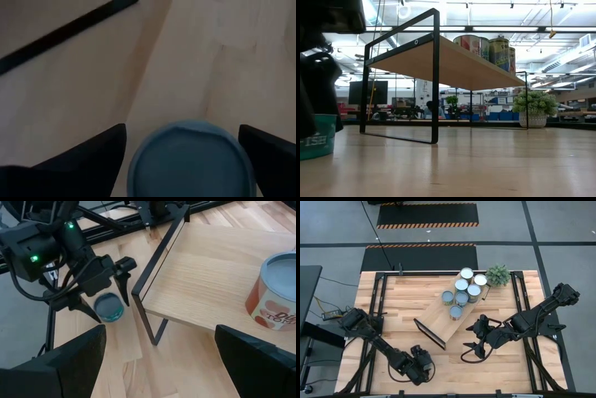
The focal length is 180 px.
What would it take, sideways and vertically, for the arm to point at the loose can at (190, 162), in cm?
right 0.1 / down 0.8
